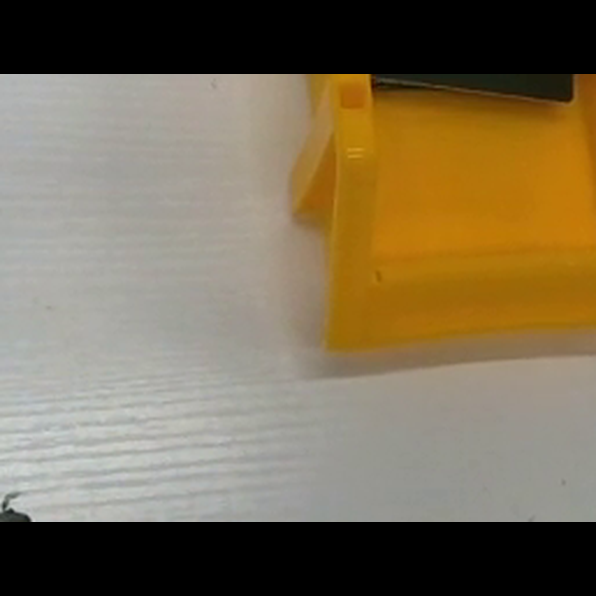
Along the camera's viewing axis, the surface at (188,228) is 328 millimeters out.
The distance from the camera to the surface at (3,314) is 309 millimeters.
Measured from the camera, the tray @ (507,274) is 296 millimeters away.
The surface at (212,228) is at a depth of 329 millimeters.
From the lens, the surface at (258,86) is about 345 millimeters away.
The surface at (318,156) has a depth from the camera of 290 millimeters.
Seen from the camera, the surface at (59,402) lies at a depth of 305 millimeters.
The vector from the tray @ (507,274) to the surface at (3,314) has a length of 151 millimeters.
